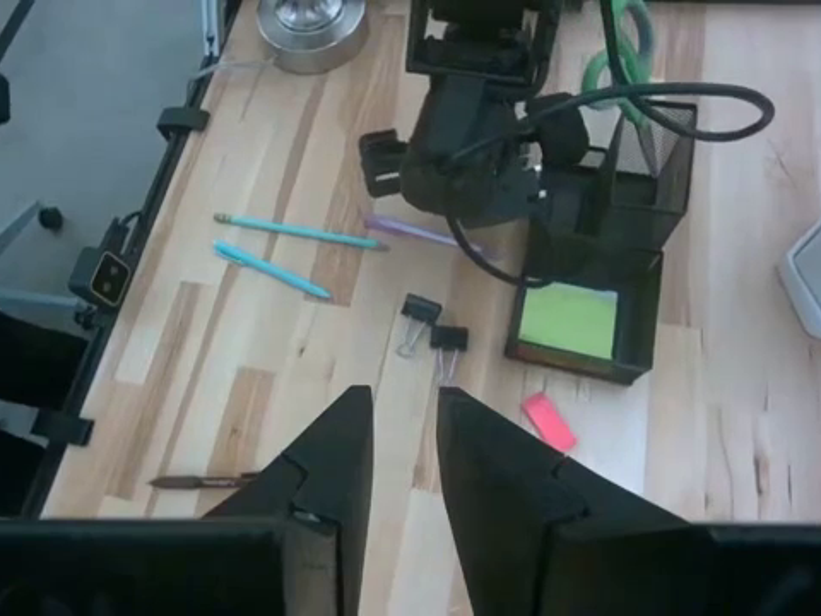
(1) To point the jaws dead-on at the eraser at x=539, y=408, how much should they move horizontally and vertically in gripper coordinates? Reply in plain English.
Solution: Aligning the claw with the eraser at x=539, y=408 in the gripper frame takes 14.5 centimetres to the right and 18.0 centimetres down.
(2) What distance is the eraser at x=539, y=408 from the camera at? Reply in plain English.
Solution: Approximately 45.7 centimetres.
